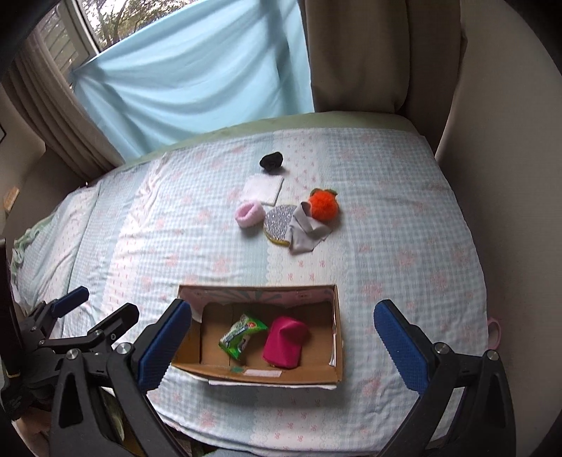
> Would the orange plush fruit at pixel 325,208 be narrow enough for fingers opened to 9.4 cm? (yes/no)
Yes.
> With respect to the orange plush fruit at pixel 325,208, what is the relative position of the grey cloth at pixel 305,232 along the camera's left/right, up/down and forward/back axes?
Left 4.3 cm, then down 5.4 cm, then forward 2.1 cm.
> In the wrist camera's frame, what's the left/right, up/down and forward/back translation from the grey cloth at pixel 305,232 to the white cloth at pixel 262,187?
Left 10.9 cm, then up 13.1 cm, then forward 10.3 cm.
